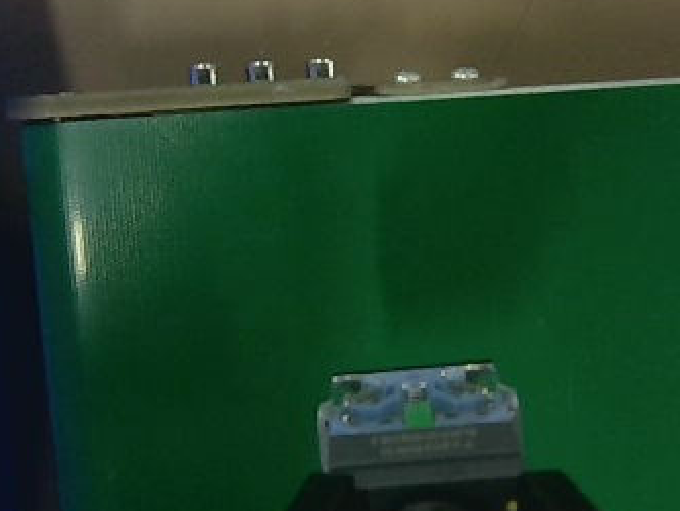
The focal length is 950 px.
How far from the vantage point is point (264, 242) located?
0.224m

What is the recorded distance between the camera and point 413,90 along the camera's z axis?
22.5 centimetres

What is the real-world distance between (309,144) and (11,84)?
0.376ft

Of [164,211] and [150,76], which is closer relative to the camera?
[164,211]

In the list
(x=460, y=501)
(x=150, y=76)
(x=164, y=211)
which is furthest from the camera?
(x=150, y=76)

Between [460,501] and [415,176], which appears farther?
[415,176]

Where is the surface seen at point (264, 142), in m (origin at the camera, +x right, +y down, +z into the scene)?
(-0.018, -0.026, 0.220)

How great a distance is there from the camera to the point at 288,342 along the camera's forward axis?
229 mm

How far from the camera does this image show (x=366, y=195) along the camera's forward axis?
225 millimetres

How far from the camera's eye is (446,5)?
0.291 m

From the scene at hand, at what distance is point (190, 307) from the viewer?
225 millimetres

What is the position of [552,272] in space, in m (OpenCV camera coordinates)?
(0.052, 0.004, 0.231)

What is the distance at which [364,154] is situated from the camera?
0.731ft

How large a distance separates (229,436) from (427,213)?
0.071 m

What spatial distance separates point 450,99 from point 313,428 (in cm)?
8.6

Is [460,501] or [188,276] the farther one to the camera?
[188,276]

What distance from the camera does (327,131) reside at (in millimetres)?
221

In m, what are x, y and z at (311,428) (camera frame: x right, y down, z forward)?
(-0.007, 0.041, 0.232)

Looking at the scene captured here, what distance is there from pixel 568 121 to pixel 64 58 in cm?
15.3

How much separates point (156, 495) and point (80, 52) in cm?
13.4

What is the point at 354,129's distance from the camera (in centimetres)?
22.2

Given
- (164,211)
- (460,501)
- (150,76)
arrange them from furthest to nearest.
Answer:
(150,76) > (164,211) > (460,501)

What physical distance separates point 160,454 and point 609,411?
11.0cm
